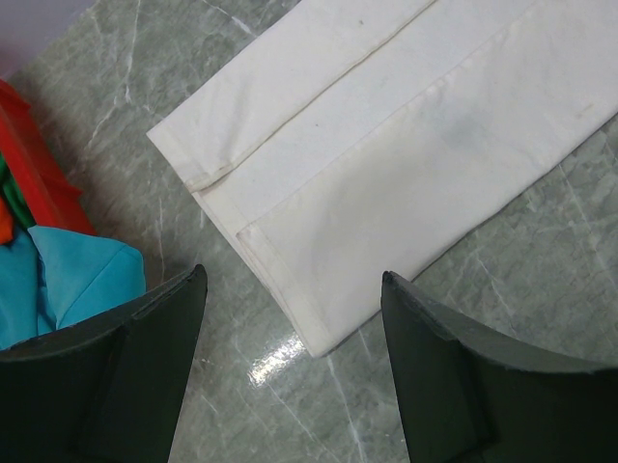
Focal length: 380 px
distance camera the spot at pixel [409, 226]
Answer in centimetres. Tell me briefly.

Measured from the camera, the spot at pixel [409, 226] is 29.2 cm away.

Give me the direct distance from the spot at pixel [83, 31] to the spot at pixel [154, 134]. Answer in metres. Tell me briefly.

Between the spot at pixel [83, 31] and the spot at pixel [154, 134], the distance is 0.209 m.

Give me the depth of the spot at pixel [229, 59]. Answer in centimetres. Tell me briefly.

Seen from the camera, the spot at pixel [229, 59] lies at a depth of 38.1 cm.

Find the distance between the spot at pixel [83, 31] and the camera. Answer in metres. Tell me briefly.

In this image, the depth of the spot at pixel [83, 31] is roughly 0.447 m.

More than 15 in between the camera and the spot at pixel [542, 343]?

no

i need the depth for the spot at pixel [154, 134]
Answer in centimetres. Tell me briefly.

The range from the camera to the spot at pixel [154, 134] is 36.1 cm.

